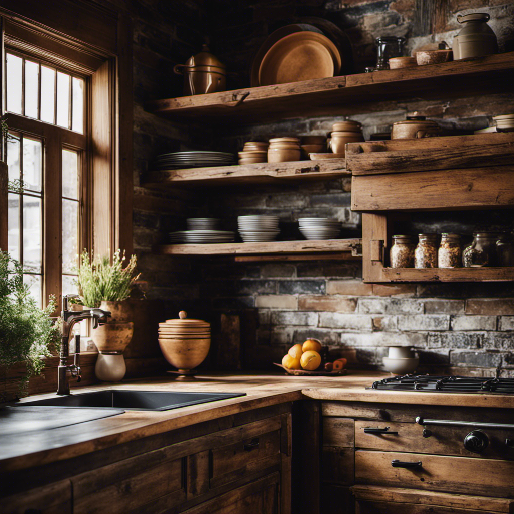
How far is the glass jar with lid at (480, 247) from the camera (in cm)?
301.6
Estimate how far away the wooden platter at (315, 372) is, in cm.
335.0
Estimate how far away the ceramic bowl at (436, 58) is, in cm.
312.5
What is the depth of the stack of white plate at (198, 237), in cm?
355.5
